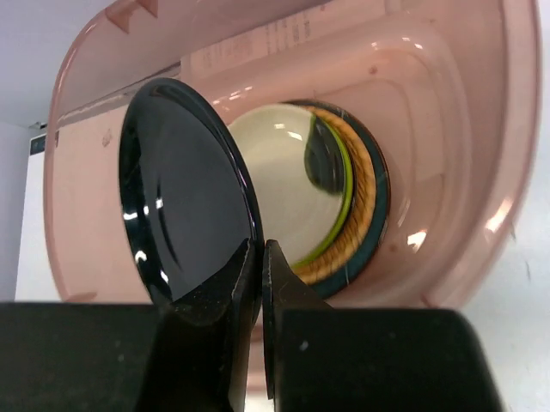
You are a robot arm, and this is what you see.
1. Find the depth of point (86, 37). Give it in millimetres.
About 338mm
2. Find the depth of point (35, 293). Give it in millimetres.
About 623mm
3. Find the depth of point (270, 268). Give it in millimetres.
About 107mm
